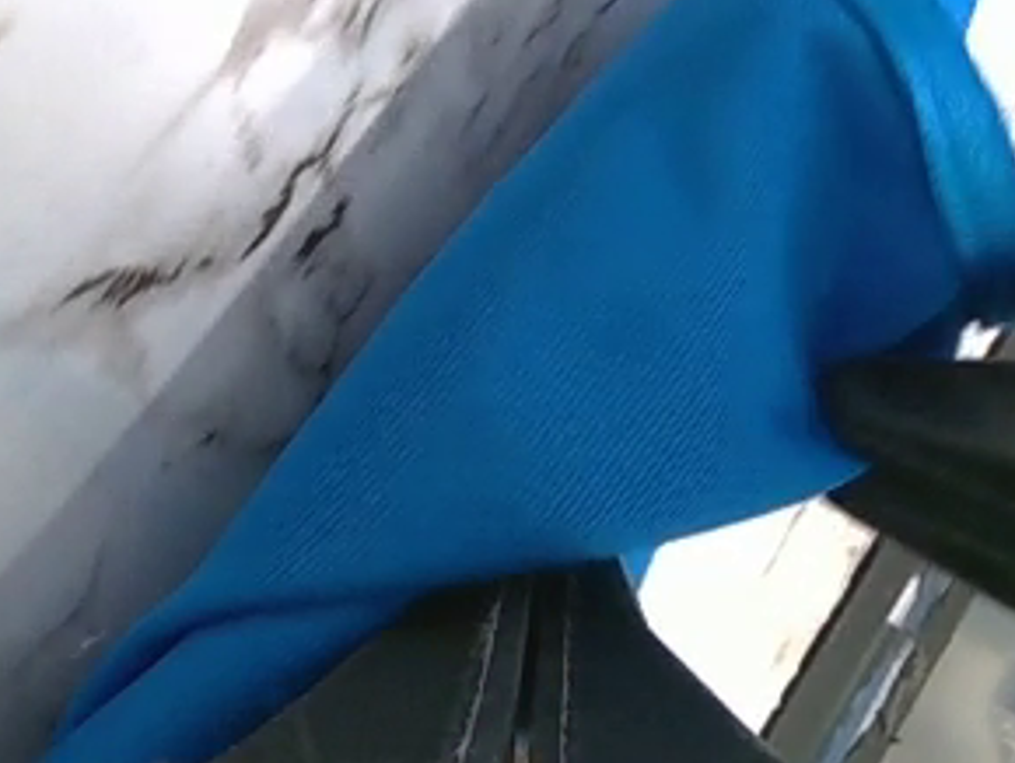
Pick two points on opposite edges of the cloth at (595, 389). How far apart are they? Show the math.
Actual size ≈ 3.3 cm
Opposite edges: (456, 237), (718, 524)
Apparent size = √((718 - 456)² + (524 - 237)²) = 389 px
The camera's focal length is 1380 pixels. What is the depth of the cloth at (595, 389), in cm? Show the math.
Depth = focal length · actual size / apparent size = 1380 · 3.3 / 389 = 11.7 cm
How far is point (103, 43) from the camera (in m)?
0.096
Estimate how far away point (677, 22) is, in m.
0.124
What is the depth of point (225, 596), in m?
0.098
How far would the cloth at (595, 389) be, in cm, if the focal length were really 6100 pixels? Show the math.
Depth = focal length · actual size / apparent size = 6100 · 3.3 / 389 = 51.7 cm
